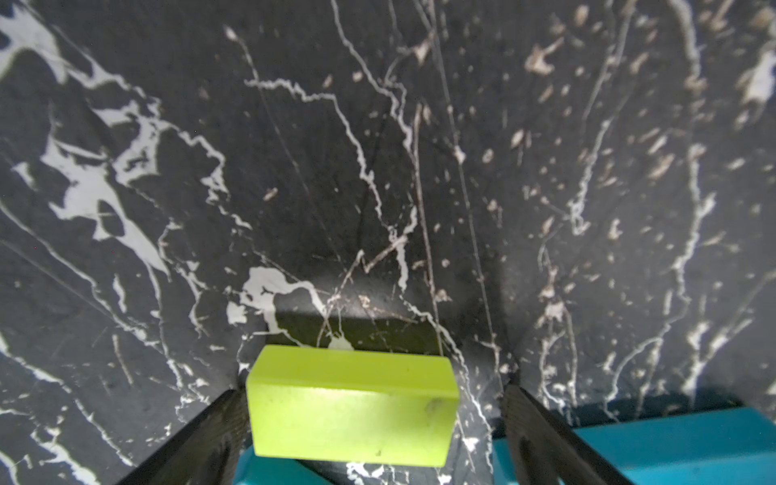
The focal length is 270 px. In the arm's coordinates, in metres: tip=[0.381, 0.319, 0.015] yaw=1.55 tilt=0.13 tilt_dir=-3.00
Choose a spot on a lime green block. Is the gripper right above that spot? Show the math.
Lime green block: pixel (335, 405)
Going straight down, the gripper lands at: (378, 400)
Gap right in the picture ≈ -0.012 m
Gap up in the picture ≈ 0.014 m
Picture right, in the arm's axes = (cos(yaw), sin(yaw)) = (cos(1.55), sin(1.55)) = (0.021, 1.000)
Picture up, in the arm's axes = (-sin(yaw), cos(yaw)) = (-1.000, 0.021)
Move = gap right × picture right + gap up × picture up = -0.012 × (0.021, 1.000) + 0.014 × (-1.000, 0.021) = (-0.014, -0.012) m
Target = tip + move = (0.381, 0.319) + (-0.014, -0.012) = (0.367, 0.307) m
Length of the move = √((-0.014)² + (-0.012)²) = 0.018 m
Lined up (within 0.02 m)? 0.018 < 0.02, so yes
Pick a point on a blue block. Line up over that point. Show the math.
Blue block: pixel (645, 453)
Going straight down, the gripper lands at: (378, 400)
Gap right in the picture ≈ 0.088 m
Gap up in the picture ≈ -0.009 m
Picture right, in the arm's axes = (cos(yaw), sin(yaw)) = (cos(1.55), sin(1.55)) = (0.021, 1.000)
Picture up, in the arm's axes = (-sin(yaw), cos(yaw)) = (-1.000, 0.021)
Move = gap right × picture right + gap up × picture up = 0.088 × (0.021, 1.000) + (-0.009) × (-1.000, 0.021) = (0.011, 0.088) m
Target = tip + move = (0.381, 0.319) + (0.011, 0.088) = (0.392, 0.407) m
Length of the move = √(0.011² + 0.088²) = 0.089 m
Already lined up (within 0.02 m)? 0.089 ≥ 0.02, so no
